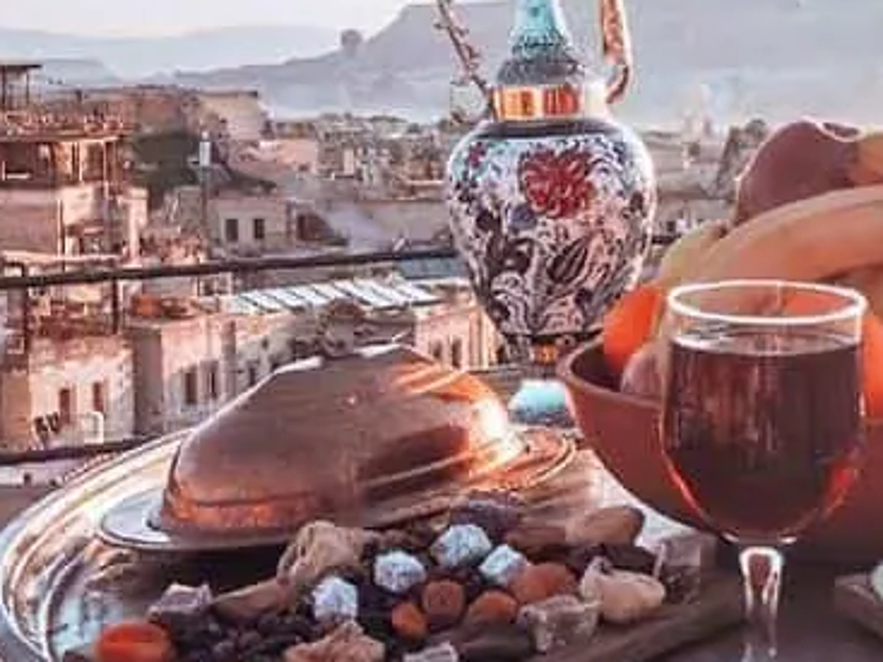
how long the copper dome cover at x=335, y=444 is?
A) 0.25 m
B) 0.17 m
C) 0.57 m
D) 0.38 m
B) 0.17 m
the banana at x=860, y=232 vs the wine glass at x=763, y=477, which is further away
A) the wine glass
B) the banana
B) the banana
what is distance of the copper dome cover at x=335, y=444 to the camera
A) 2.00 m
B) 1.26 m
C) 3.16 m
B) 1.26 m
